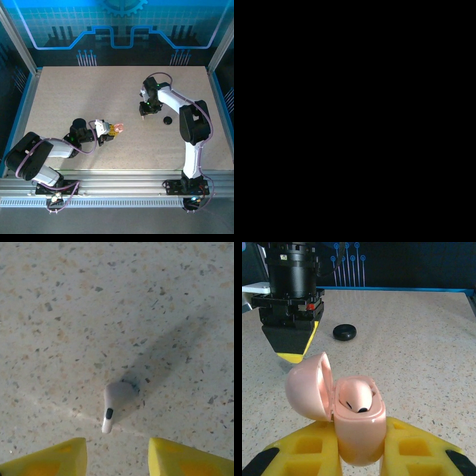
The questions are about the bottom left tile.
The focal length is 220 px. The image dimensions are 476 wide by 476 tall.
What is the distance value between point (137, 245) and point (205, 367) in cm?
6.7

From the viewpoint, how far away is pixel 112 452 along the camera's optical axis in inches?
5.22

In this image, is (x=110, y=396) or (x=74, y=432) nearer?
(x=110, y=396)

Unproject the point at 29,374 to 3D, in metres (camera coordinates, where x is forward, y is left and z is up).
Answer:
(0.128, 0.051, -0.009)

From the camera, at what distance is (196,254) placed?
9.9cm

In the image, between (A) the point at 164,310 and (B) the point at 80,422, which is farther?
(B) the point at 80,422

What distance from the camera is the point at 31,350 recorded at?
0.405 feet

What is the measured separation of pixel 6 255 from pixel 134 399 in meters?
0.10

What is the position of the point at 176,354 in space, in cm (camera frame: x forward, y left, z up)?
(11.1, -3.0, 0.2)

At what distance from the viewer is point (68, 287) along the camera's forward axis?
0.365ft

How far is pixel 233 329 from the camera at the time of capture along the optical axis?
0.342 feet

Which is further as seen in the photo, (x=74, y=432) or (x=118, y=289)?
(x=74, y=432)

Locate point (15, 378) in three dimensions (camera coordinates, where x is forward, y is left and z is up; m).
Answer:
(0.130, 0.061, -0.012)

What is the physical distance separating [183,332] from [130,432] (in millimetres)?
63

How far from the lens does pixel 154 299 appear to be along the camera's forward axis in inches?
4.18

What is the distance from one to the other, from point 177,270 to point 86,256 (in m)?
0.04

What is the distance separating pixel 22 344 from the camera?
0.405ft

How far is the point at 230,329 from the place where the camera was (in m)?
0.10

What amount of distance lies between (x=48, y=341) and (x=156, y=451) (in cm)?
8.0

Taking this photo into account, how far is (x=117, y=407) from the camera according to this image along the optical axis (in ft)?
0.37
